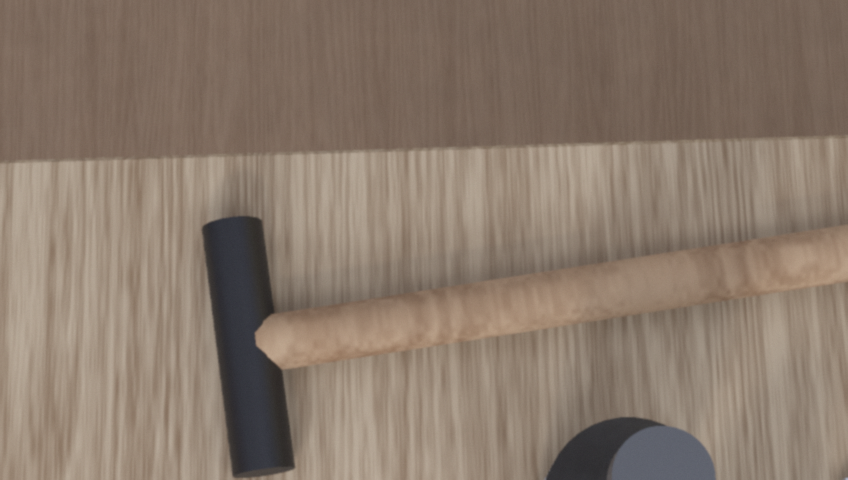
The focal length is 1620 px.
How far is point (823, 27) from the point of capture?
5.419ft

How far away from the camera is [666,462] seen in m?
0.47

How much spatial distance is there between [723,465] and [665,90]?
982 millimetres

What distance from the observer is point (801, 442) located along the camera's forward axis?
0.70m

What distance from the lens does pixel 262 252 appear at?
0.70m

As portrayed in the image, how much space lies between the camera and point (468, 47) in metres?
1.66

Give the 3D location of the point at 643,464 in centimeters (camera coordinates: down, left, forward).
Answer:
(6.5, -6.4, 46.8)

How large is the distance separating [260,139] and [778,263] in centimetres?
100.3

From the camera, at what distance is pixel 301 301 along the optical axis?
0.72 meters

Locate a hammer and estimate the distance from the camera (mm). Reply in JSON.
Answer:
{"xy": [458, 314], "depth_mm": 689}

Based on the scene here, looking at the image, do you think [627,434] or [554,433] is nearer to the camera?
[627,434]

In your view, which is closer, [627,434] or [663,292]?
[627,434]

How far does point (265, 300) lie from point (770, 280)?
0.712 ft

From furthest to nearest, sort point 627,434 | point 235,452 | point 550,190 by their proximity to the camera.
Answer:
1. point 550,190
2. point 235,452
3. point 627,434

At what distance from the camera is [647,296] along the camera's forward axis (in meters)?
0.69

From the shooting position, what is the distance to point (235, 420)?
682 millimetres

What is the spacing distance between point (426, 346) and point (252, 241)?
8.8cm

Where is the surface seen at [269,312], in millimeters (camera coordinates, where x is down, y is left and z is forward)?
(31, 67, 698)
